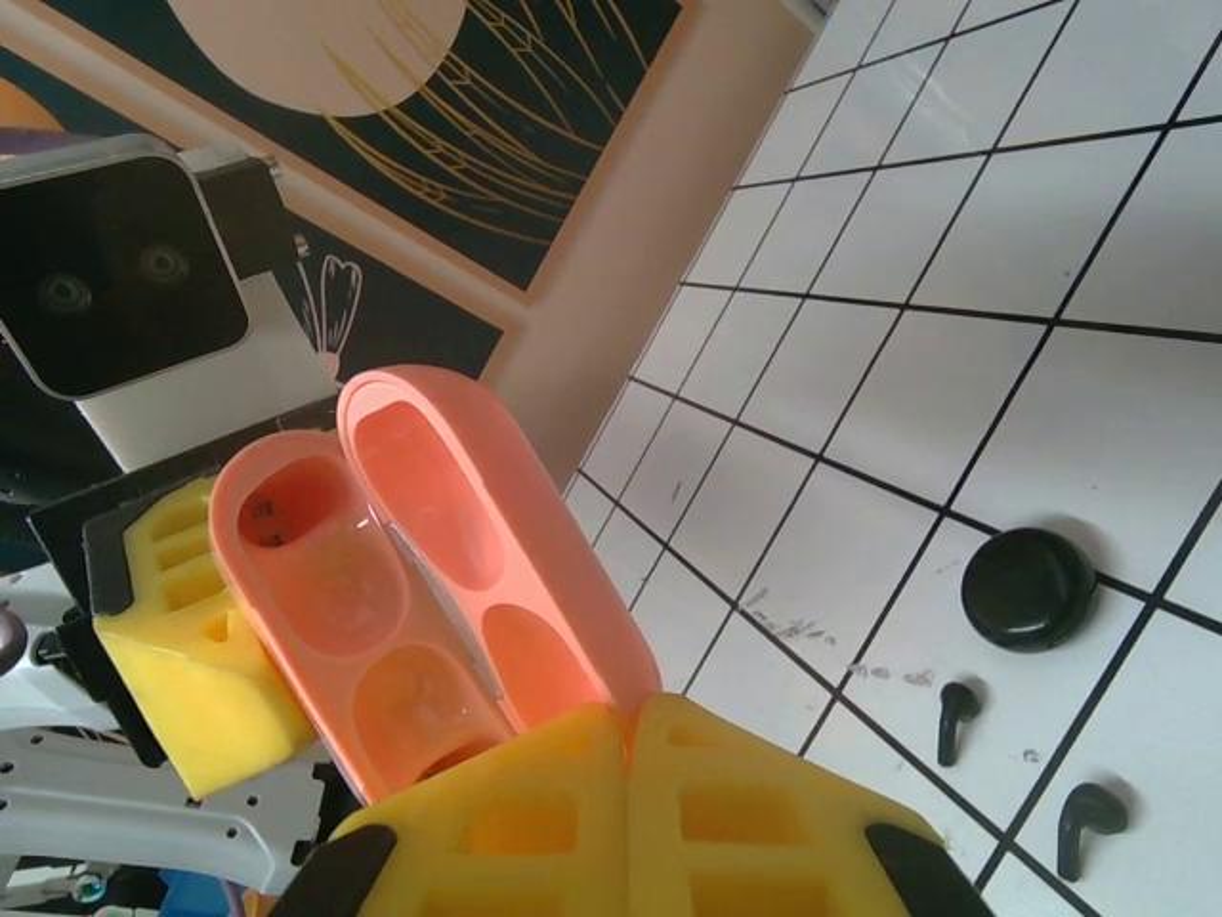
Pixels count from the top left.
> i wonder if the round black case located at x=1032, y=591 is wider than 0.02 m
A: No
B: Yes
B: Yes
> From this vantage point, how far off is the open lid located at x=487, y=518?
A: 0.145 m
B: 0.378 m
C: 0.234 m
D: 0.090 m
D: 0.090 m
